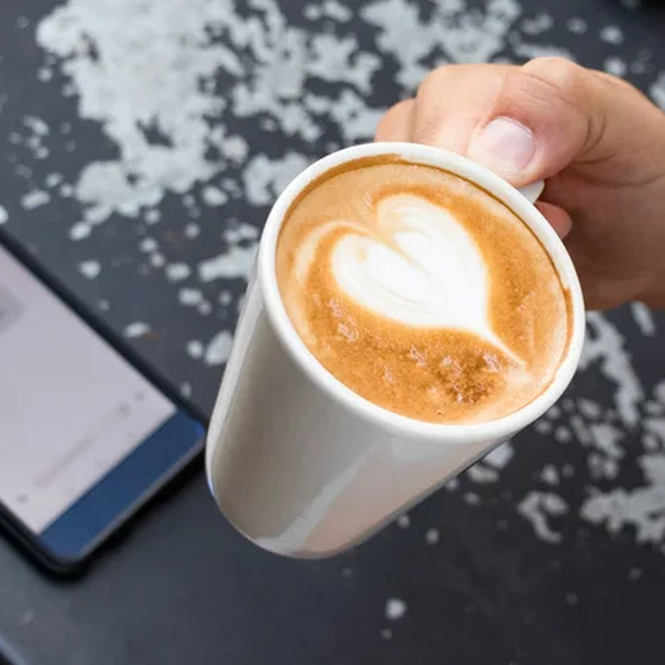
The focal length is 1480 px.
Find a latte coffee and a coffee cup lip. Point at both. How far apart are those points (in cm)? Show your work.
Latte coffee: at (422, 291), depth ≈ 36.9 cm
Coffee cup lip: at (370, 407), depth ≈ 33.8 cm
Difference in the image plane ≈ 3.2 cm
Depth difference = 36.9 − 33.8 = 3.1 cm
Total distance = √(difference in the image plane² + depth difference²) = √(3.2² + 3.1²) = 4.5 cm
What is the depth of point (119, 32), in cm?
52.1
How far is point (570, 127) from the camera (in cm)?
43.1
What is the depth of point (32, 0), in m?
0.52
